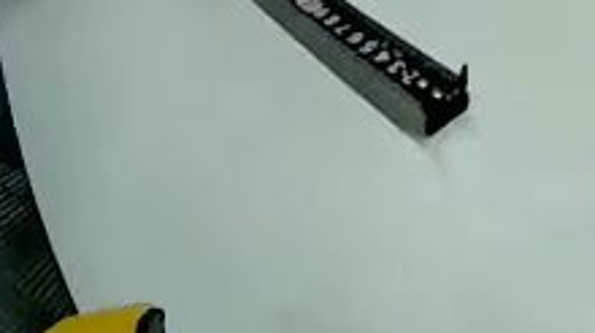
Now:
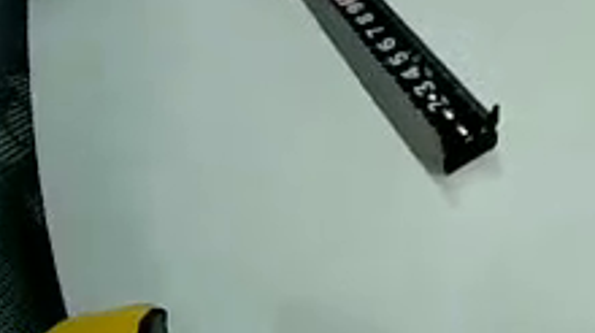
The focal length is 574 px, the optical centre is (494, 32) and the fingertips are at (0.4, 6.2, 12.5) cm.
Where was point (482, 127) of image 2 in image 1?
[455, 89]
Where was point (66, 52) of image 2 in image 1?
[43, 72]
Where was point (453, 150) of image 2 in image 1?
[433, 112]
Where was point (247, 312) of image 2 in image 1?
[237, 320]
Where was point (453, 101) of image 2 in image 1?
[424, 72]
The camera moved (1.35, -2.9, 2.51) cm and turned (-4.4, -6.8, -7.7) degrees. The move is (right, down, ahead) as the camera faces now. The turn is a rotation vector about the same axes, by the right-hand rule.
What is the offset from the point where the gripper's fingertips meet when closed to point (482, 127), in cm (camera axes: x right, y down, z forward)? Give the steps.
In image 1: (455, 89)
Lens distortion: small
With the camera's turn undone = (455, 89) rotated by (4.4, 6.8, 7.7) degrees = (519, 44)
Disparity in y = 44 - 127 = -83 px
Pixels from centre = 44 - 32 = 12 px
Depth = (focal length * move down - pixels from centre * move ahead) / disparity = (574 * (-2.9) - 12 * 2.51) / (-83) = (-1664.6 - 30.12) / (-83) = -1694.72 / (-83) = 20.4 cm
Right of the camera = (x - centre x) * depth / focal length = (482 - 494) * 20.4 / 574 = -0.4 cm
Down from the camera = (y - centre y) * depth / focal length = (127 - 32) * 20.4 / 574 = 3.4 cm
Offset = (right, down, depth) - fingertips = (-0.4, 3.4, 20.4) - (0.4, 6.2, 12.5) = (-0.8, -2.8, 7.9) cm
Is that point where the fingertips would close? no
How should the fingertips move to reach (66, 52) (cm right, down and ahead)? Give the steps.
In image 1: (43, 72)
Lens distortion: too large to triangulate
Estimated depth ≈ 24.6 cm
Right of the camera ≈ -23.0 cm
Down from the camera ≈ 1.1 cm
Offset = (right, down, depth) - fingertips = (-23.0, 1.1, 24.6) - (0.4, 6.2, 12.5) = (-23.4, -5.1, 12.1) cm
Is that point where the fingertips would close? no
